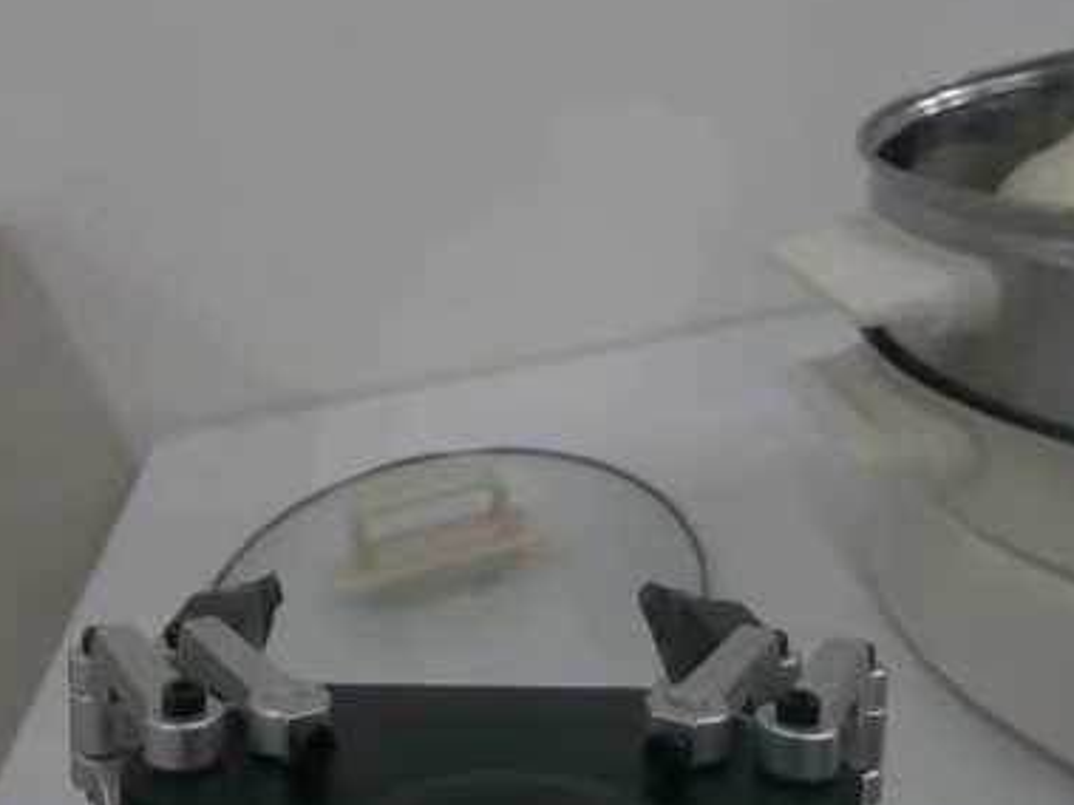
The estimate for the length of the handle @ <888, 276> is 7.8 cm.
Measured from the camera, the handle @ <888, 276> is 31.2 cm away.
